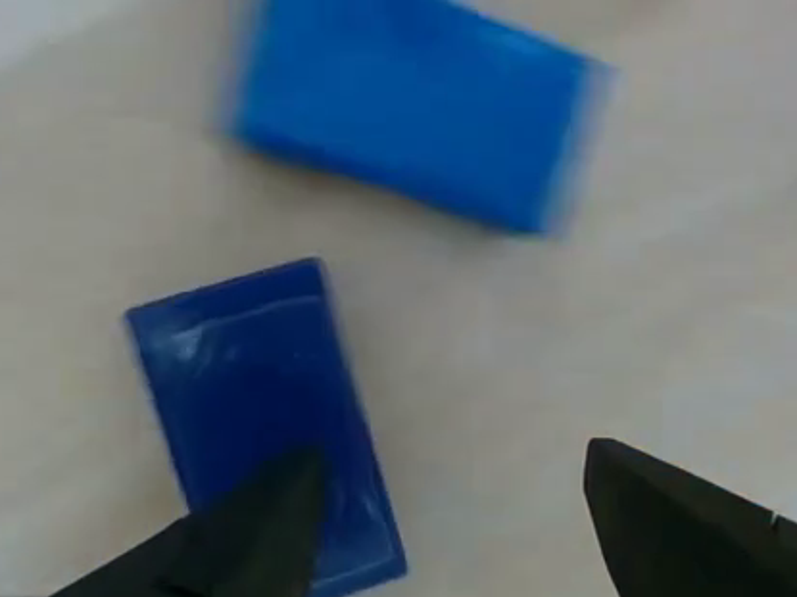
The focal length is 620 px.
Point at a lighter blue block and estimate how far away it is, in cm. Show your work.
Pixel: (415, 112)
Endpoints: (245, 41), (580, 149)
Size in the image = √((580 − 245)² + (149 − 41)²) = 352 px
Real size ≈ 6.1 cm
Distance = focal length × real size / size in the image = 620 × 6.1 / 352 = 10.7 cm
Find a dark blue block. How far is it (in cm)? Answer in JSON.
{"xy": [265, 423], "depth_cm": 10.6}
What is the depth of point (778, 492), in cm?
14.8
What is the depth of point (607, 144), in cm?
12.8
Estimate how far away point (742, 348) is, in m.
0.14
